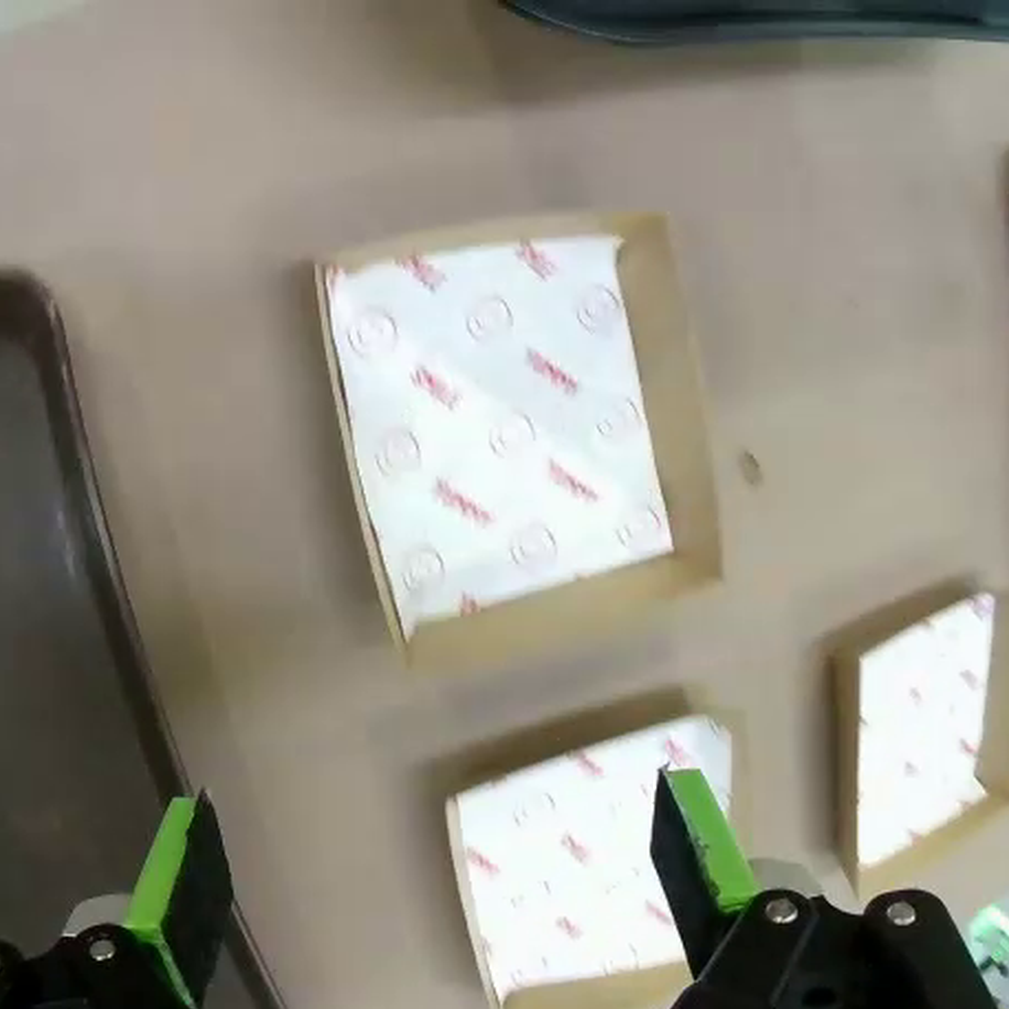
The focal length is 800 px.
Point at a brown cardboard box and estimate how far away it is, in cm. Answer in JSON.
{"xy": [591, 604], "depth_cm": 31.2}
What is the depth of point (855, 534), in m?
0.354
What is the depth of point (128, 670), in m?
0.277
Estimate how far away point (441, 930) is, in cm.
32.9
